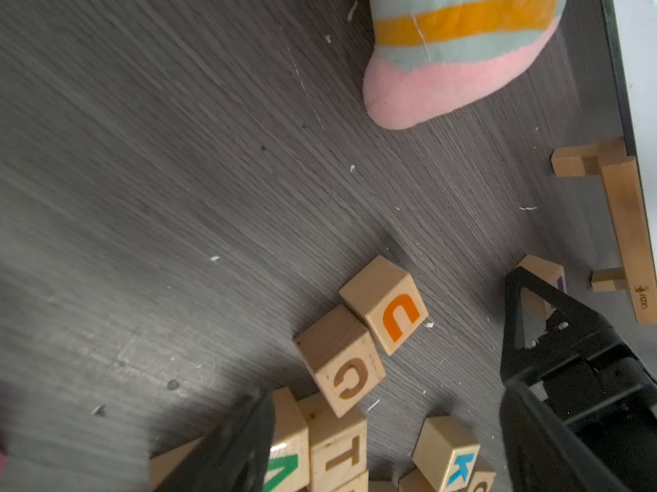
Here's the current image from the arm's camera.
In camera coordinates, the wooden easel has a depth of 9.0 inches.
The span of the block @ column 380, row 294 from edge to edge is 1.5 inches.
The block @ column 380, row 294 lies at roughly 6.3 inches from the camera.
